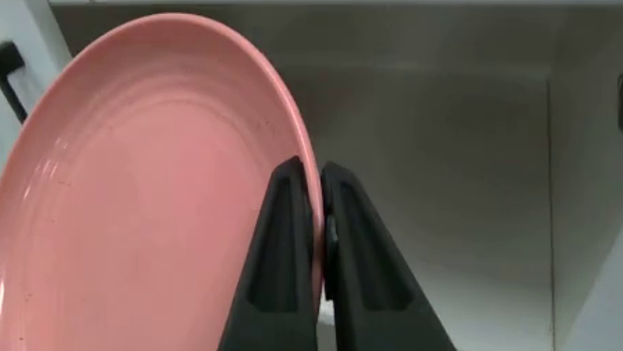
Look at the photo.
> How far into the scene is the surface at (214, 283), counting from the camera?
~146 millimeters
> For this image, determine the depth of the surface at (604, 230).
~279 millimeters
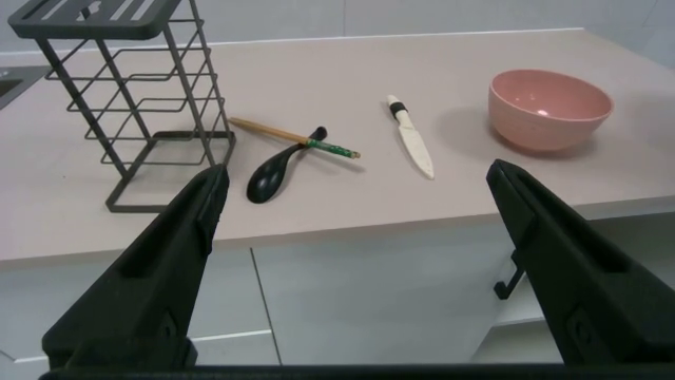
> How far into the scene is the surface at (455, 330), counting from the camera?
~614 millimeters
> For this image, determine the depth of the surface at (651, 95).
~599 millimeters
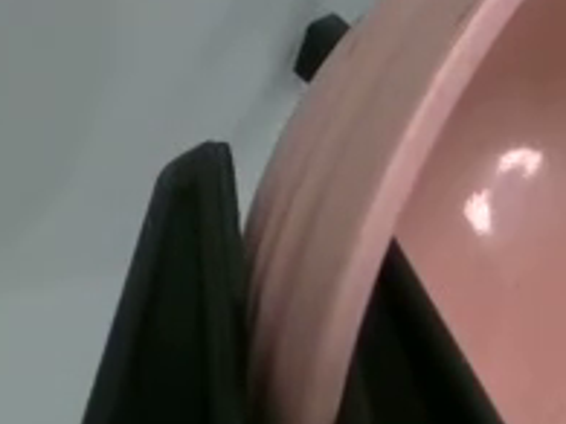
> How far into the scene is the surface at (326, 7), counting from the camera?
~279 millimeters
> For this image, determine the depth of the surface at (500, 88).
~142 millimeters
